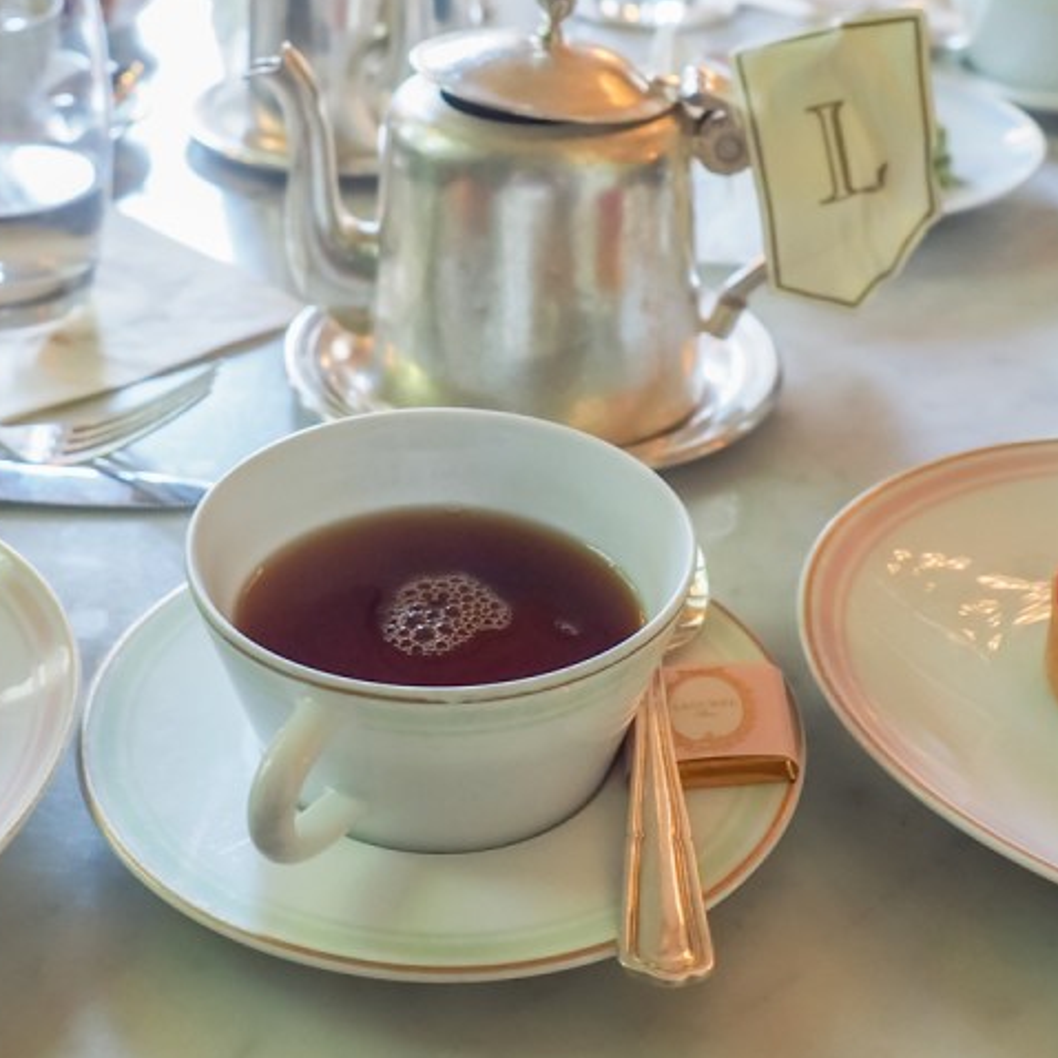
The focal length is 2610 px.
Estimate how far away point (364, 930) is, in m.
0.52
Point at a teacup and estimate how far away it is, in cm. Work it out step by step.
Position in the image: (468, 716)
Edge pixels: (251, 786), (645, 468)
Apparent size = √((645 - 251)² + (786 - 468)²) = 506 px
Physical size ≈ 10.6 cm
Distance = focal length · physical size / apparent size = 2610 · 10.6 / 506 = 54.7 cm
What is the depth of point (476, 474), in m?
0.59
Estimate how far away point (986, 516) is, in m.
0.64
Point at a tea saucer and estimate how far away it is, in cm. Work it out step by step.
Position in the image: (357, 886)
Edge pixels: (85, 780), (729, 893)
Apparent size = √((729 - 85)² + (893 - 780)²) = 654 px
Physical size ≈ 13.2 cm
Distance = focal length · physical size / apparent size = 2610 · 13.2 / 654 = 52.7 cm
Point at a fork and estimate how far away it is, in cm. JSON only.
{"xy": [7, 437], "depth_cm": 67.8}
